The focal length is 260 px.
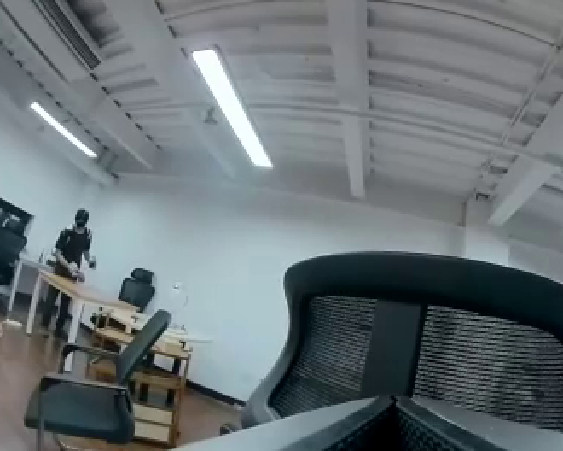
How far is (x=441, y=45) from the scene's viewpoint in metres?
1.37

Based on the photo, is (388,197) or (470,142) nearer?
(470,142)

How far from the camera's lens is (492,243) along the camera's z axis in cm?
210.9

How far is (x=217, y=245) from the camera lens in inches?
133.83

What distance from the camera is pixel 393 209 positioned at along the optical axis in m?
2.79

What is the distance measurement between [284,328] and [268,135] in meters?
2.15

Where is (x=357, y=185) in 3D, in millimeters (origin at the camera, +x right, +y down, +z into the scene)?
(794, -455, 2763)

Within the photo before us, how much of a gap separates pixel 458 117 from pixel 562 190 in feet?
4.81

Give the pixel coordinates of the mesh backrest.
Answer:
(437, 351)

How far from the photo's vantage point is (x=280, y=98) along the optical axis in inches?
97.26

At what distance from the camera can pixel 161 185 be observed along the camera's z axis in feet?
13.55

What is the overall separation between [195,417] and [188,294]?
1.49 meters

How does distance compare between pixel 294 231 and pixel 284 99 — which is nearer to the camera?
pixel 284 99

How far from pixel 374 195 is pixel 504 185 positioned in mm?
1457

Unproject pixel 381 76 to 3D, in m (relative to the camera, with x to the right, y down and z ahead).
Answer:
(0.665, -1.181, 1.812)

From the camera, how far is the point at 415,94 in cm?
175.1

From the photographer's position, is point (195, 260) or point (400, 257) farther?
point (195, 260)

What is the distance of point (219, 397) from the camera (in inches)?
103.51
